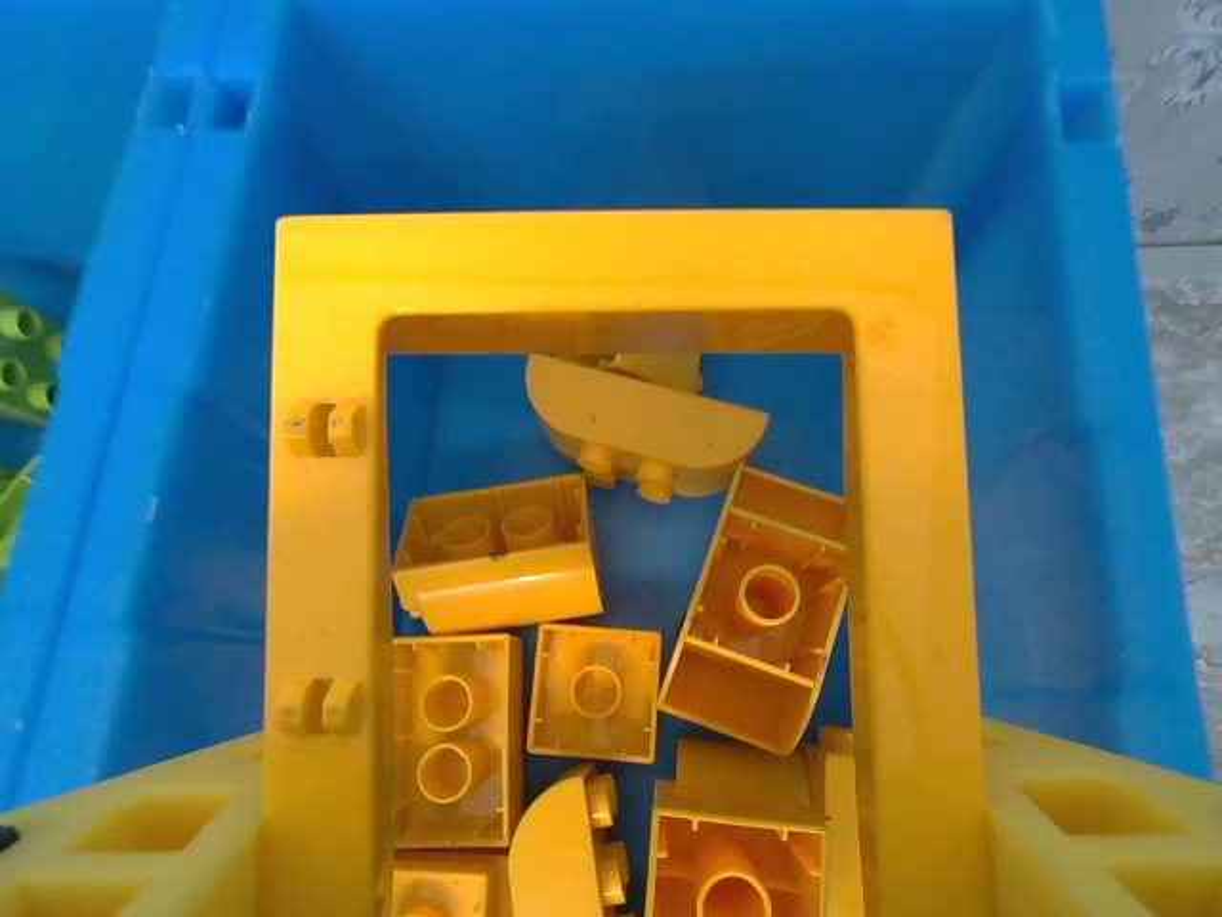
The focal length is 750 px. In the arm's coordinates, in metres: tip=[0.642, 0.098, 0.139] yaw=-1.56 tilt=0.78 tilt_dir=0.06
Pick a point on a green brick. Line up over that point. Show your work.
Green brick: pixel (23, 354)
Where the gripper would land: (642, 731)
Offset right in the image ≈ -0.179 m
Offset up in the image ≈ 0.107 m
Image right, in the arm's axes = (cos(yaw), sin(yaw)) = (cos(-1.56), sin(-1.56)) = (0.011, -1.000)
Image up, in the arm's axes = (-sin(yaw), cos(yaw)) = (1.000, 0.011)
Move = offset right * image right + offset up * image up = -0.179 * (0.011, -1.000) + 0.107 * (1.000, 0.011) = (0.105, 0.180) m
Goal = tip + move = (0.642, 0.098) + (0.105, 0.180) = (0.747, 0.278) m
Distance to move = sqrt(0.105^2 + 0.180^2) = 0.208 m
Lined up to begin with (within 0.02 m)? 0.208 >= 0.02, so no
